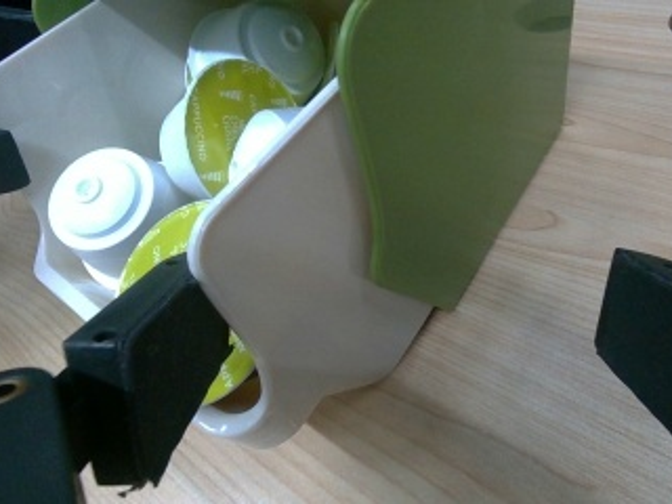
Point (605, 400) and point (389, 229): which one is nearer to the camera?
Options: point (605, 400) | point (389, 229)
point (389, 229)

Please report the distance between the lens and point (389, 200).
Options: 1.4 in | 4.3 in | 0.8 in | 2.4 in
4.3 in

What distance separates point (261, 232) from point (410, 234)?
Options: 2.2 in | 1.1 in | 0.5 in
2.2 in

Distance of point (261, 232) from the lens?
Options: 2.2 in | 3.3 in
3.3 in

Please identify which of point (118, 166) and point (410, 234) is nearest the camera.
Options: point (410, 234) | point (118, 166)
point (410, 234)

